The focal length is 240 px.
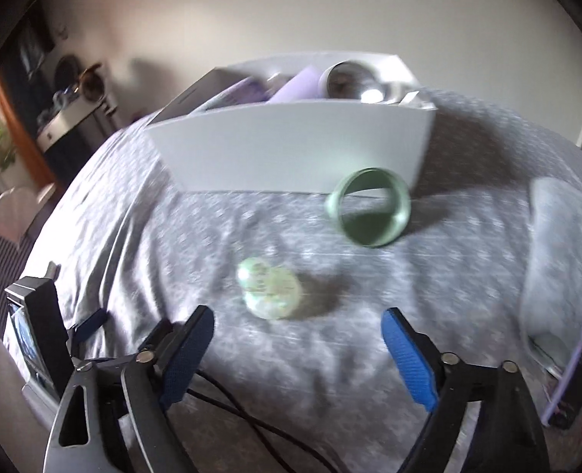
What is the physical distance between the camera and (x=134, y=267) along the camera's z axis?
0.223 metres

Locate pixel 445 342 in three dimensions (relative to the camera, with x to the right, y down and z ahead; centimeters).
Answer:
(11.8, 8.0, 13.9)

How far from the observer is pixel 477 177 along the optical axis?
220 mm

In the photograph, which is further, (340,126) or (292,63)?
(292,63)

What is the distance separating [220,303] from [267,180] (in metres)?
0.133

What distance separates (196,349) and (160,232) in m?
0.205

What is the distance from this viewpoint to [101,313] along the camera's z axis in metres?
0.190

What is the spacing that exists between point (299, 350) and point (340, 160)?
163 millimetres

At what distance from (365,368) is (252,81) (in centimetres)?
33.4

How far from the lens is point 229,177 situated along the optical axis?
0.823 feet

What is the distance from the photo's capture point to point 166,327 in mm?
175

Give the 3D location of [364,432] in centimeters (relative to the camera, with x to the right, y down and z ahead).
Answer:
(5.0, 13.3, 11.4)

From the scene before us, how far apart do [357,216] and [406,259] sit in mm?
62

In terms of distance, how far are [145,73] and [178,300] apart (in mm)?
1338

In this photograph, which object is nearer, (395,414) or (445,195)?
(395,414)

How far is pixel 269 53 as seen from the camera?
79.5 cm

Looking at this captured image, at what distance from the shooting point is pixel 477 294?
0.151m

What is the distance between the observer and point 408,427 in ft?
0.355

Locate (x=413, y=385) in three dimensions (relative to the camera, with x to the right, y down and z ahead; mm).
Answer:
(47, 56, 68)

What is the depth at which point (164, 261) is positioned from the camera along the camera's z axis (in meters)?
0.223

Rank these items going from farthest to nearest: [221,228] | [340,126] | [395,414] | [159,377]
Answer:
[221,228], [340,126], [395,414], [159,377]

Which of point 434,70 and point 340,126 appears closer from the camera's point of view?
point 340,126

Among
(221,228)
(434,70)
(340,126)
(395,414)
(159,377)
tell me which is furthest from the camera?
(434,70)
